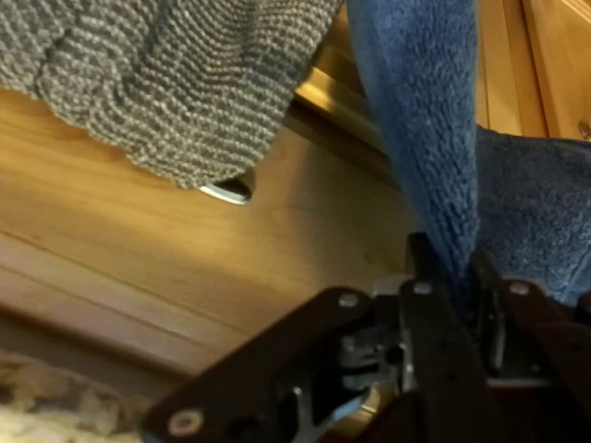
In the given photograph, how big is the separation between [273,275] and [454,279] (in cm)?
7.0

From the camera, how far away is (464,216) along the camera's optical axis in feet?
0.48

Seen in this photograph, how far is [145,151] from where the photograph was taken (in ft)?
0.58

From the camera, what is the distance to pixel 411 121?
157 mm

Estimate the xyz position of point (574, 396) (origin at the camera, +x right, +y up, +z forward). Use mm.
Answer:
(46, -29, 80)

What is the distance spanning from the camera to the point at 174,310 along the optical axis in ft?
0.55

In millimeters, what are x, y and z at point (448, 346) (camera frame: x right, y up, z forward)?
(29, -23, 94)

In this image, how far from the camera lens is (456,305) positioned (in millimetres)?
142

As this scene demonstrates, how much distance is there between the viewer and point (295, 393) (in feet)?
0.33

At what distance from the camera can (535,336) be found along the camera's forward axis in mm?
98

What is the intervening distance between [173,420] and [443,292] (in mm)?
68

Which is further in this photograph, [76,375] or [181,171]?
[181,171]

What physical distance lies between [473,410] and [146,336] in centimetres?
11.0

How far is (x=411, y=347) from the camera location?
0.10 m

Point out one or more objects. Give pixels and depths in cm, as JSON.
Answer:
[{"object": "drawer", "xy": [58, 182], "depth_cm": 17.1}, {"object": "grey ribbed towel", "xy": [143, 76], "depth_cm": 17.1}]

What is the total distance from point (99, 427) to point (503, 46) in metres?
0.47

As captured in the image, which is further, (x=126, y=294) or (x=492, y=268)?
(x=126, y=294)

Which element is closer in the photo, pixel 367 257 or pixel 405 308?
pixel 405 308
